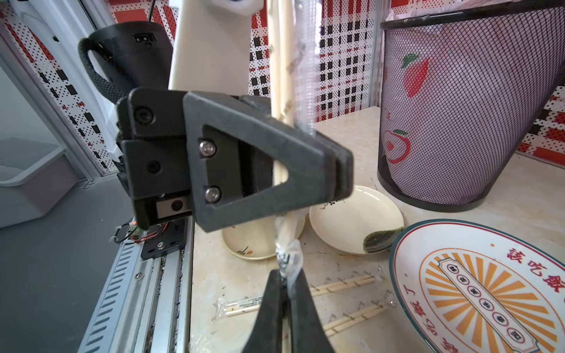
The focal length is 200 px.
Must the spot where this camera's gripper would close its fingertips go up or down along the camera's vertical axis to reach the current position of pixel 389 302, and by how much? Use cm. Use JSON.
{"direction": "down", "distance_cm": 10.0}

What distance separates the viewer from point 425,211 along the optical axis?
0.361 meters

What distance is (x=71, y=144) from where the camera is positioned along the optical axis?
1.796 ft

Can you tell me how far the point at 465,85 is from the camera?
0.811 feet

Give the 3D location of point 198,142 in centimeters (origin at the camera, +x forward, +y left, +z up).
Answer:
(9.8, 4.3, 1.4)

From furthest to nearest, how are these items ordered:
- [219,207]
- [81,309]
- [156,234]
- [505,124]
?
1. [156,234]
2. [81,309]
3. [505,124]
4. [219,207]

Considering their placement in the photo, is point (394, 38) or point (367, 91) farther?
point (367, 91)

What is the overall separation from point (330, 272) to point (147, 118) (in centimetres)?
28.1

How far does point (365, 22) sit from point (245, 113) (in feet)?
2.778

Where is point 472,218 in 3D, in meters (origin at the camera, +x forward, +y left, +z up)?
(0.335, -0.319, -0.071)

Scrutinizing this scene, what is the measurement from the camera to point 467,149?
0.286m

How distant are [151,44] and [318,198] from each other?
0.176 metres

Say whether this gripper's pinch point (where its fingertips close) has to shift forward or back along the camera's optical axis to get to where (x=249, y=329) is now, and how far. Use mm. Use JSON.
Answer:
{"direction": "forward", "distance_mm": 147}

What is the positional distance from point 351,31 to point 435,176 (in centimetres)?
61.0

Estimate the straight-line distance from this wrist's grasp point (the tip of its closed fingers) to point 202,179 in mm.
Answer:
64

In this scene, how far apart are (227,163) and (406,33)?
30.0cm

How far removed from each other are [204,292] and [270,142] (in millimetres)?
295

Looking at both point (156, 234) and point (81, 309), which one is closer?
point (81, 309)

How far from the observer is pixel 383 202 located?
364mm

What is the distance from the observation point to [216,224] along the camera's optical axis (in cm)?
10.2

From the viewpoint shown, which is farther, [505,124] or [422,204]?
[422,204]

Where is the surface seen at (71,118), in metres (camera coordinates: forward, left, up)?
(0.539, 0.583, 0.141)

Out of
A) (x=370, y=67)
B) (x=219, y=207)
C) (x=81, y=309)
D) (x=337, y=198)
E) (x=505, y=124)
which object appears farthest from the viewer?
(x=370, y=67)

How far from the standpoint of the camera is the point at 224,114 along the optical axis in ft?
0.278

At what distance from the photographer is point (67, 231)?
422mm

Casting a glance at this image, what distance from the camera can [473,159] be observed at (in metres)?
0.293

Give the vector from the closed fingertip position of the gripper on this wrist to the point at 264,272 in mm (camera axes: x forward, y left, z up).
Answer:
(203, 30, -89)
